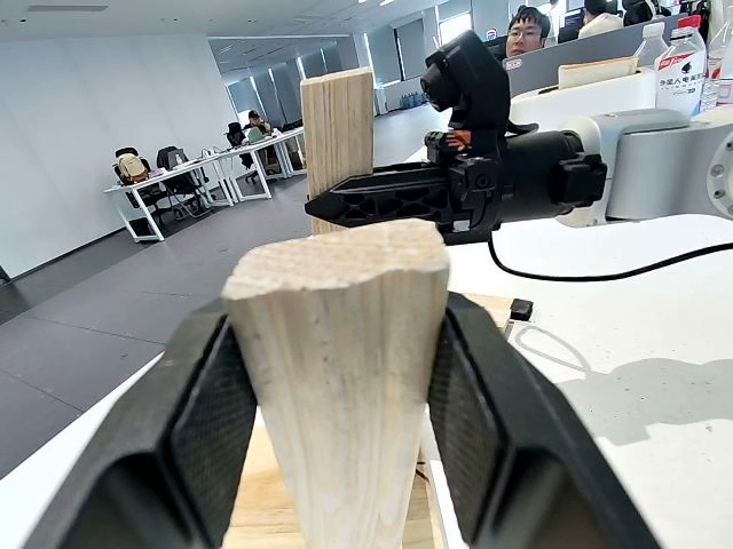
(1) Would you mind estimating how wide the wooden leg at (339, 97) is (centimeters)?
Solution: 3.5 centimeters wide.
